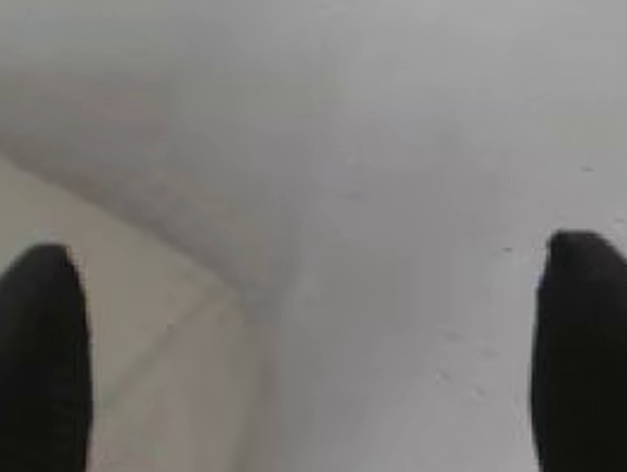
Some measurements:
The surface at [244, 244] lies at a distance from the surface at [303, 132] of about 0.03 metres.
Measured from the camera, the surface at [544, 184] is 0.24 metres away.
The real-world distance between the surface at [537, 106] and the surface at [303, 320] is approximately 0.07 metres.
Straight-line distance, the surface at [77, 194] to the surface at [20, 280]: 0.16 metres.
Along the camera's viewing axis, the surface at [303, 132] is 0.25 metres out.
